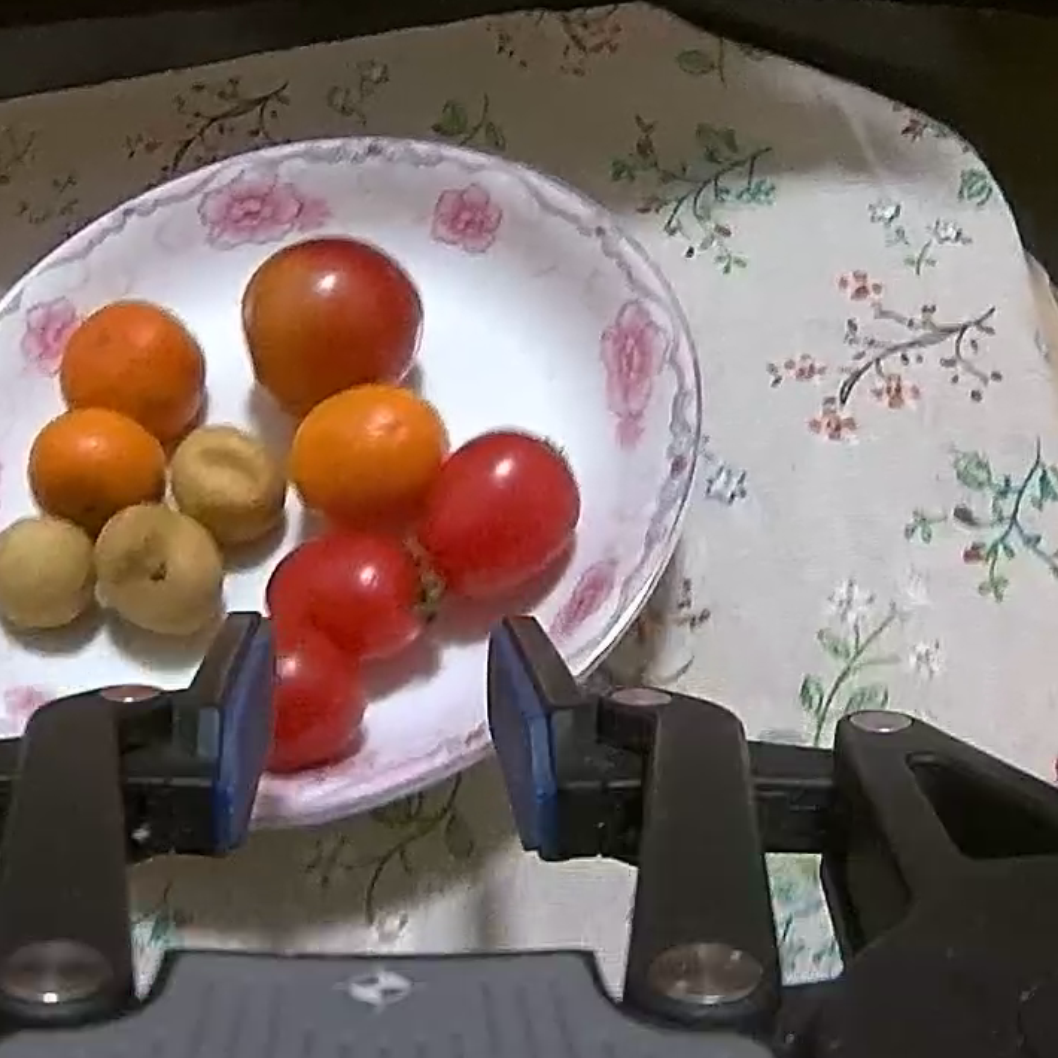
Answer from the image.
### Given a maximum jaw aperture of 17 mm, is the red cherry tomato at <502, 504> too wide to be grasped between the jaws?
Yes

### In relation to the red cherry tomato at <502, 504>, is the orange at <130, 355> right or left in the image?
Left

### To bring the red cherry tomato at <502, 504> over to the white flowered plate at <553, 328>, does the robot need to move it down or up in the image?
Up

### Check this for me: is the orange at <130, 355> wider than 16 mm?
Yes

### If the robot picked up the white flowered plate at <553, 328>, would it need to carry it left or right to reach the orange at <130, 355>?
Left

